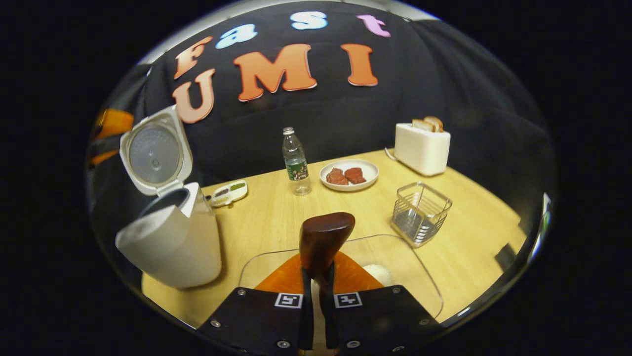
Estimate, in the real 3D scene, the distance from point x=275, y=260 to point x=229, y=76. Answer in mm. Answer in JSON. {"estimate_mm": 834}
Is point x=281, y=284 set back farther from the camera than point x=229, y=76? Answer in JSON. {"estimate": false}
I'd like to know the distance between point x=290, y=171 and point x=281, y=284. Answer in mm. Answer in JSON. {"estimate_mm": 397}
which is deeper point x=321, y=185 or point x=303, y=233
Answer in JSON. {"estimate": "point x=321, y=185"}
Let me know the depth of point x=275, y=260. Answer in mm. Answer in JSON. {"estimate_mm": 272}
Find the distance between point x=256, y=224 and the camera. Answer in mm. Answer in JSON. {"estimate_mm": 384}
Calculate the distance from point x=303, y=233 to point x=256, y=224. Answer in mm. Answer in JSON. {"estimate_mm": 354}
